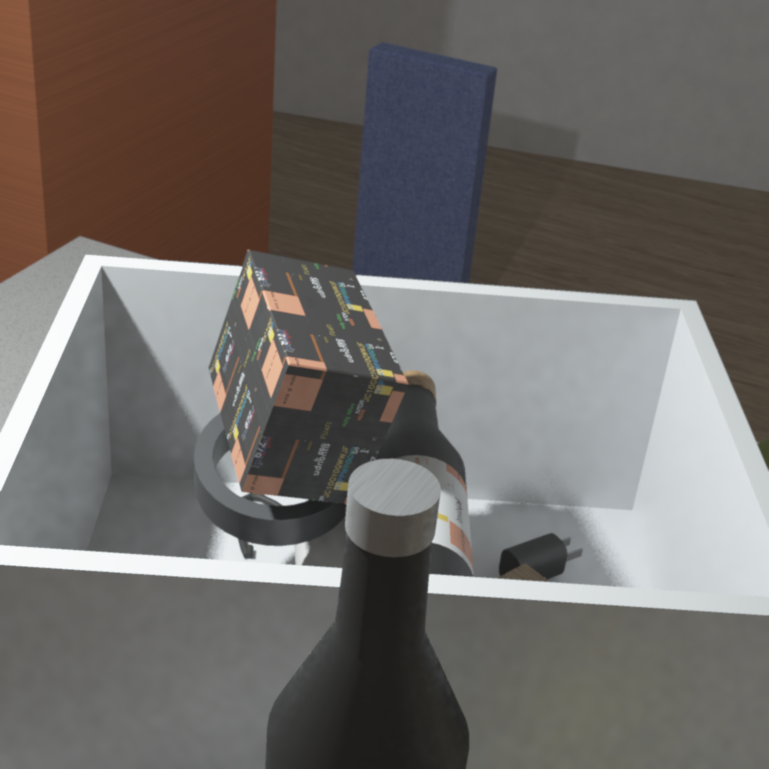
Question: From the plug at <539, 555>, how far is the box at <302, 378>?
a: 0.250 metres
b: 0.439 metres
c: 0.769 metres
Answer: a

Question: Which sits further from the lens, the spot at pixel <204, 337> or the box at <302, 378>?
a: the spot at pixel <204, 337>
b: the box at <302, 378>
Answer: a

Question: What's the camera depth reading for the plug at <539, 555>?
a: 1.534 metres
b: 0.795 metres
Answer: b

